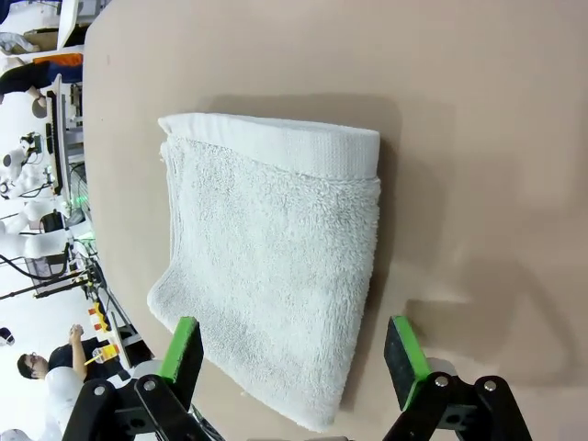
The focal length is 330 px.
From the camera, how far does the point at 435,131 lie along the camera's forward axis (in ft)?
0.382

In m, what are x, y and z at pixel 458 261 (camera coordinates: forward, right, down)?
(0.121, 0.065, 0.014)

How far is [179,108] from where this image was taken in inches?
10.12

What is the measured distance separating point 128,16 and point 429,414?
47.6 cm

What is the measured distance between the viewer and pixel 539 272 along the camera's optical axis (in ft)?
0.318

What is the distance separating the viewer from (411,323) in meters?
0.143

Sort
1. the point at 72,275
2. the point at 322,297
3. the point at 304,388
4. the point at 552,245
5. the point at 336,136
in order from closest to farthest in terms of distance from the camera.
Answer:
the point at 552,245 < the point at 336,136 < the point at 322,297 < the point at 304,388 < the point at 72,275

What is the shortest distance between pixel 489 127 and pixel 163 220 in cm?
30.9

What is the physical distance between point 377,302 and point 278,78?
0.421 feet

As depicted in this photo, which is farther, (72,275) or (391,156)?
(72,275)

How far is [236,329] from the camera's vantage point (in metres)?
0.204

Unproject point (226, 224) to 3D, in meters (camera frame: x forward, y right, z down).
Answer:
(0.190, -0.040, -0.001)

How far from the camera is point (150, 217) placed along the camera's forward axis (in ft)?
1.187

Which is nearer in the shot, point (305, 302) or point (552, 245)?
point (552, 245)

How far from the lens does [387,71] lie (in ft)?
0.407

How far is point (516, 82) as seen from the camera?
89mm

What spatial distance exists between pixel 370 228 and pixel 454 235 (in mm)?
35

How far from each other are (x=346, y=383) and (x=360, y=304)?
0.071m

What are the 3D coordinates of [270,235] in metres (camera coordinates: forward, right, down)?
(0.161, -0.012, 0.004)

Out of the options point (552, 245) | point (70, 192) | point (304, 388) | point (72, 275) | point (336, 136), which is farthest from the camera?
point (72, 275)

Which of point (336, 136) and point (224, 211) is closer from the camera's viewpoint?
point (336, 136)

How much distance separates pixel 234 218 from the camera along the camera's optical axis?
0.597ft
